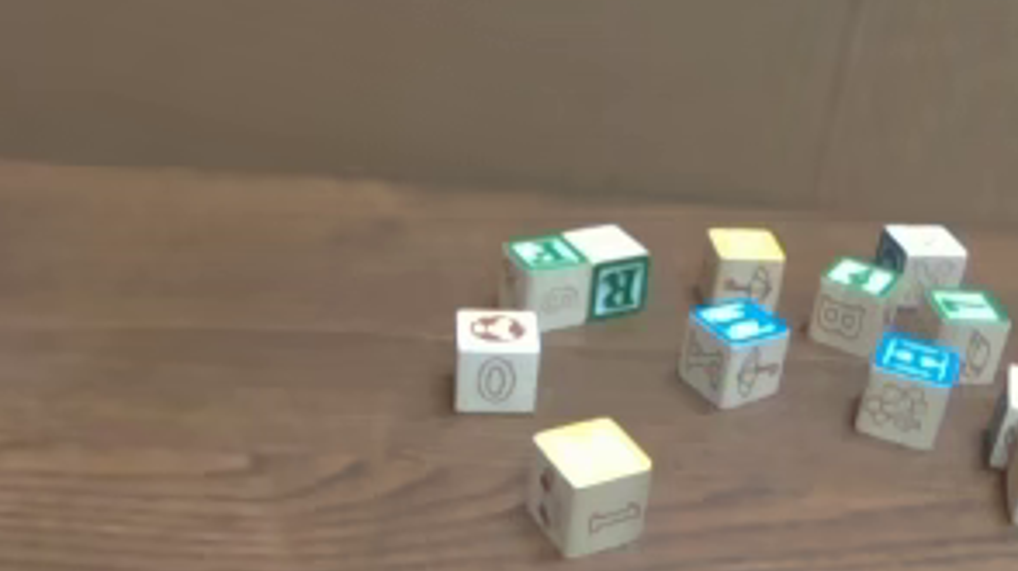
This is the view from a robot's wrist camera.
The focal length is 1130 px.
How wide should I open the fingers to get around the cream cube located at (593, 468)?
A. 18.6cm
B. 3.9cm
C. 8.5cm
B. 3.9cm
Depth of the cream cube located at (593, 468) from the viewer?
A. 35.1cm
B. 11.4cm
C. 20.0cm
A. 35.1cm
